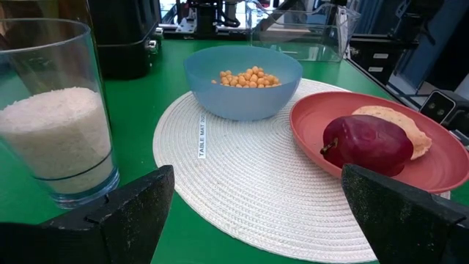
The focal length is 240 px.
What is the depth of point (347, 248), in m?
0.199
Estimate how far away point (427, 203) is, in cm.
6.6
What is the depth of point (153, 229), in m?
0.086
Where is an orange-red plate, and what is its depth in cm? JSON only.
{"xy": [437, 172], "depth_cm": 26.1}
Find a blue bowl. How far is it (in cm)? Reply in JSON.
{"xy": [237, 103], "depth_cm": 30.3}
